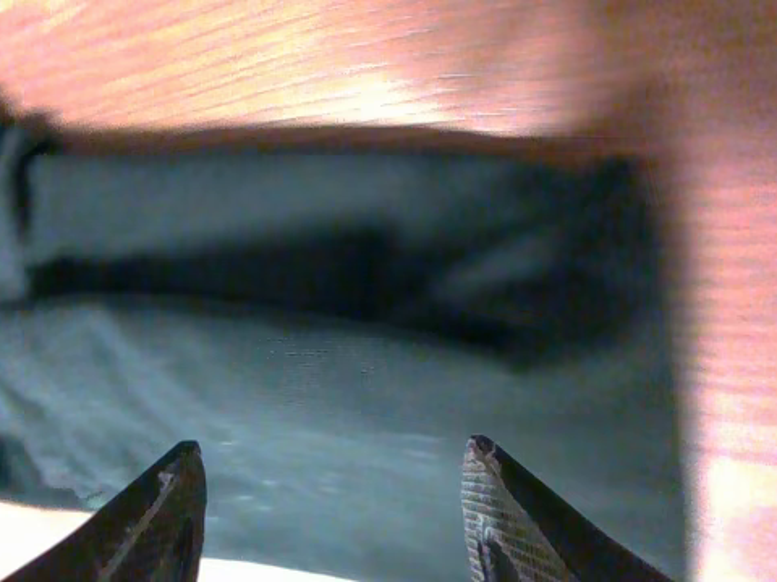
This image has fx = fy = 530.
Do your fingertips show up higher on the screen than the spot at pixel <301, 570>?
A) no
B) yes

B

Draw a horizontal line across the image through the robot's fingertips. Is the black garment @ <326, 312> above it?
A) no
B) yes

B

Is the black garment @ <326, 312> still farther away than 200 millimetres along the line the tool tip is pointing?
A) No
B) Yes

A

